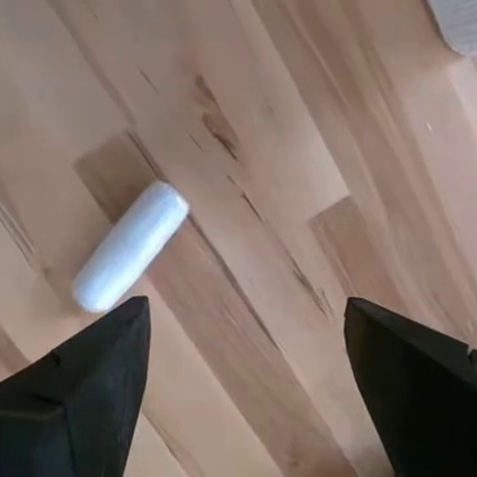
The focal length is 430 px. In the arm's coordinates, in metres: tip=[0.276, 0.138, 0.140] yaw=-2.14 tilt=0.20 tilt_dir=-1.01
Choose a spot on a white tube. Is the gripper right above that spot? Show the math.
White tube: pixel (129, 248)
Spot straight below the gripper: (209, 224)
Gap right in the picture ≈ -0.045 m
Gap up in the picture ≈ -0.009 m
Picture right, in the arm's axes = (cos(yaw), sin(yaw)) = (cos(-2.14), sin(-2.14)) = (-0.539, -0.842)
Picture up, in the arm's axes = (-sin(yaw), cos(yaw)) = (0.842, -0.539)
Move = gap right * picture right + gap up * picture up = -0.045 * (-0.539, -0.842) + (-0.009) * (0.842, -0.539) = (0.017, 0.043) m
New position = tip + move = (0.276, 0.138) + (0.017, 0.043) = (0.293, 0.181) m
Length of the move = sqrt(0.017^2 + 0.043^2) = 0.046 m
Lined up (within 0.02 m)? 0.046 >= 0.02, so no
